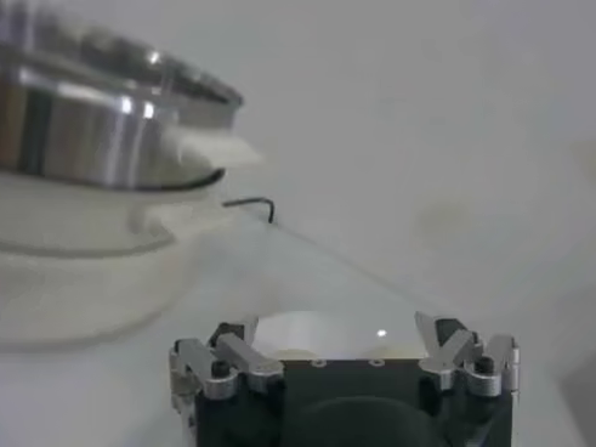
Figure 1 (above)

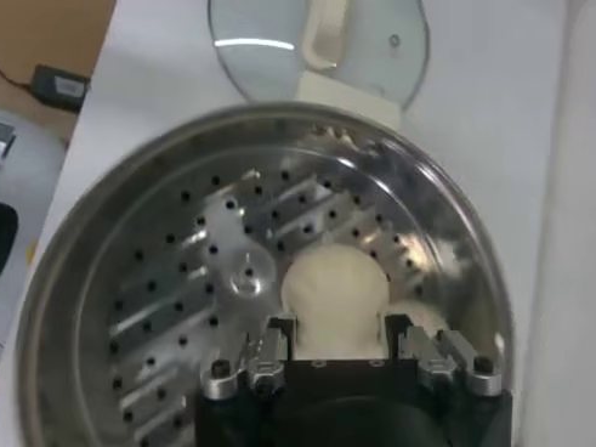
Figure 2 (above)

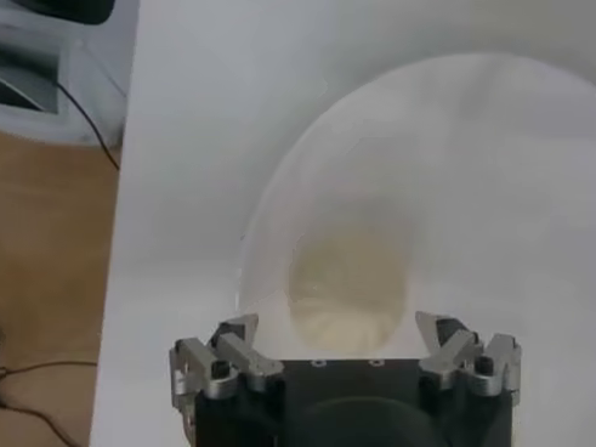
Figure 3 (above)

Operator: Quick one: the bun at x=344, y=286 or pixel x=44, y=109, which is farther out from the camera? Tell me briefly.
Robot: The farther one is pixel x=44, y=109.
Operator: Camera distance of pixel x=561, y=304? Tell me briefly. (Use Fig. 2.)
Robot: Somewhere near 49.3 cm.
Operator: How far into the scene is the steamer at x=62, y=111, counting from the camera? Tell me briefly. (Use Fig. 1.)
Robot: The depth is 23.9 cm.
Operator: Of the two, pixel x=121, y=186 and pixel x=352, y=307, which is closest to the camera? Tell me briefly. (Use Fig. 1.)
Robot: That's pixel x=121, y=186.
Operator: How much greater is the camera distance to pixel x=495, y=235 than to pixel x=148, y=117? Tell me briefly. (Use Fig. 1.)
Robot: It's 32.2 cm farther away.
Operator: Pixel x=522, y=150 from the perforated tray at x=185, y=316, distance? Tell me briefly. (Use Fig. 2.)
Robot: 49.3 cm
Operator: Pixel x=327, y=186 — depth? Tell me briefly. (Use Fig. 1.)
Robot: It's 68.2 cm away.
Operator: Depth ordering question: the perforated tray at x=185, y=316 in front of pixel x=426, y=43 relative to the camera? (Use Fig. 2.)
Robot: yep
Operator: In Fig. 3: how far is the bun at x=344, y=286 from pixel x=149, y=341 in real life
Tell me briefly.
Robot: Best guess: 13.7 cm.
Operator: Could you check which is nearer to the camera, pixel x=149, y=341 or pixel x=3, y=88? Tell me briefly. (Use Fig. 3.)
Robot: Looks like pixel x=149, y=341.
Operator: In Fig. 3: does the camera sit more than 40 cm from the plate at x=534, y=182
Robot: nope
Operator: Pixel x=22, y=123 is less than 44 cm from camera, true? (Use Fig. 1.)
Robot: yep
